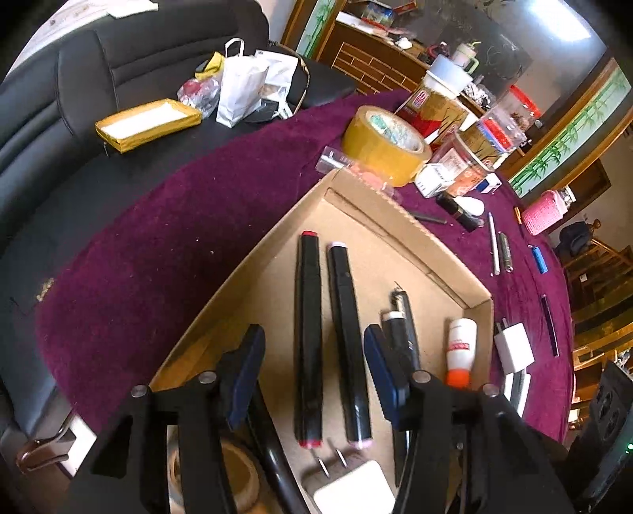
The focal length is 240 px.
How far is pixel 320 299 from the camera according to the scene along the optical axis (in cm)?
15.7

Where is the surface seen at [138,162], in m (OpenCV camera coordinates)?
(-0.498, -0.291, 0.505)

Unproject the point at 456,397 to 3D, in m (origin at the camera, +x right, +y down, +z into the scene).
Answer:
(0.048, 0.044, 0.063)

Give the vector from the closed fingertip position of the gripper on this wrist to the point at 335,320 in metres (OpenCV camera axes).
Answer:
(0.014, 0.002, 0.031)

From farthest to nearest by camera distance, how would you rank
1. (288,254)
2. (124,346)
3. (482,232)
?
(482,232) > (288,254) > (124,346)

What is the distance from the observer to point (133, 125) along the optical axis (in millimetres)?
504

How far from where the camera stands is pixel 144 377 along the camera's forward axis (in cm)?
10.8

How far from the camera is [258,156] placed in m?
0.212

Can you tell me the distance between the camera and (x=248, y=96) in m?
0.610

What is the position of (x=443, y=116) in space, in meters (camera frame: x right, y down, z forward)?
(0.190, -0.221, 0.271)

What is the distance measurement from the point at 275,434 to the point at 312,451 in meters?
0.032

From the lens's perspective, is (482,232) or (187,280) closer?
(187,280)

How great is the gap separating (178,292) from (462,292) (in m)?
0.250

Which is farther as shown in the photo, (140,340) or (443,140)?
(443,140)

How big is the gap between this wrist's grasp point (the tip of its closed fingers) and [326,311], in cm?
3.9

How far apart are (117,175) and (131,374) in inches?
25.75

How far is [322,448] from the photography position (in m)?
0.122

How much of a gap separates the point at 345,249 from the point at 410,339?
0.085 meters

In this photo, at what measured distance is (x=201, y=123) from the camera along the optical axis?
640 mm

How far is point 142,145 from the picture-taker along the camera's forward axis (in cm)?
52.8

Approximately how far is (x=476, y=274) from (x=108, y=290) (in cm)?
38.3

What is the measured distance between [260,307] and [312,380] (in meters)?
0.056

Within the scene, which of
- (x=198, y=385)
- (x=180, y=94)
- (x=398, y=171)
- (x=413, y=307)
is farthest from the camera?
(x=180, y=94)

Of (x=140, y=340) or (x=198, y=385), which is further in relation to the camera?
(x=140, y=340)

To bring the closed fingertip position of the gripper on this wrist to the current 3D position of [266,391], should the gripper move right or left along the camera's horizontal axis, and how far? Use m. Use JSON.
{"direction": "left", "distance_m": 0.029}

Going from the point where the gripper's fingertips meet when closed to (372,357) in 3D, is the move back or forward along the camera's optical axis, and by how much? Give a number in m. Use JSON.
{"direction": "back", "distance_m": 0.032}

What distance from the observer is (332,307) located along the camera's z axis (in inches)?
6.60
